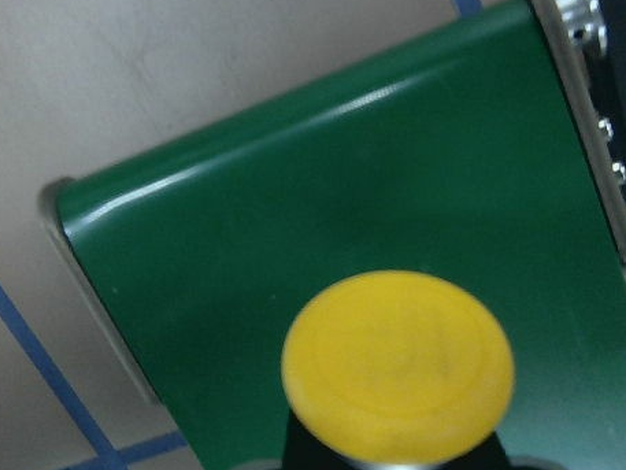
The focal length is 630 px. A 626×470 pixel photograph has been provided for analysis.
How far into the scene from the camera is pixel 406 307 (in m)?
0.14

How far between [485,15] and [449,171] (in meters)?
0.04

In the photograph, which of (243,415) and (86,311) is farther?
(86,311)

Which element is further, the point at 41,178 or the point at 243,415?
the point at 41,178

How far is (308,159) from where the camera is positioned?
0.17 meters

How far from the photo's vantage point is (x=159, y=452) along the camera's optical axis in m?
0.32

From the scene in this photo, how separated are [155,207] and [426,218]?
0.255ft

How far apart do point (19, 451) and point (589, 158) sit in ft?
1.01

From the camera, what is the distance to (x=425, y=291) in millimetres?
138

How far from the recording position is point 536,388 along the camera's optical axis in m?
0.20

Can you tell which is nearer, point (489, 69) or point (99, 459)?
point (489, 69)

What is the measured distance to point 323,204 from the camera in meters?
0.18

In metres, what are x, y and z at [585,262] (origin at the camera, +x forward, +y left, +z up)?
(0.180, -0.078, -0.008)

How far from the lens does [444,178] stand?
0.17 meters

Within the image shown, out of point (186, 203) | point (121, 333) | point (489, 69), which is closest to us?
point (489, 69)

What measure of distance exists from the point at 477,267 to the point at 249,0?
0.13 m

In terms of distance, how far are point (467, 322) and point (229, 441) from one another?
0.12 metres

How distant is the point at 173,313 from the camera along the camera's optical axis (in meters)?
0.20

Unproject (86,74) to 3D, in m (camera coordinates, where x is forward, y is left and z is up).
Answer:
(0.250, 0.089, 0.063)

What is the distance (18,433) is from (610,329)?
285mm

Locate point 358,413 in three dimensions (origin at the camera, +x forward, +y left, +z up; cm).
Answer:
(12.4, -0.9, -3.4)

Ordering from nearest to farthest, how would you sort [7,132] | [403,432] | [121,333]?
[403,432] < [121,333] < [7,132]

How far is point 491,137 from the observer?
0.549ft
